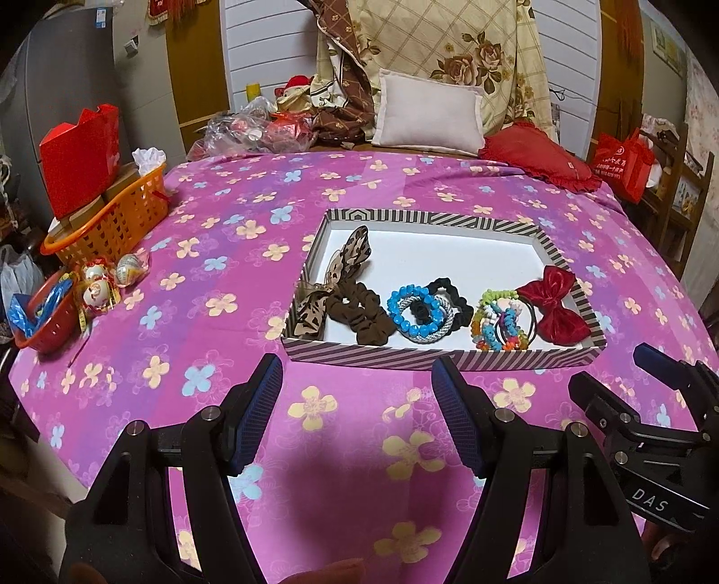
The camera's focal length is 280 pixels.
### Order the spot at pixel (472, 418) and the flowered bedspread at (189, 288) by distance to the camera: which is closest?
the spot at pixel (472, 418)

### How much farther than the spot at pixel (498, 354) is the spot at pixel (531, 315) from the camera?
roughly 66 millimeters

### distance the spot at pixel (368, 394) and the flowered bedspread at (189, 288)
roughly 279 millimeters

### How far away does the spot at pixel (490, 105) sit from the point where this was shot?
roughly 838 millimeters

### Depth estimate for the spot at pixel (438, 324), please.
roughly 258 millimeters

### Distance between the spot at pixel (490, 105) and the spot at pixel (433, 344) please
roughly 1107 millimeters

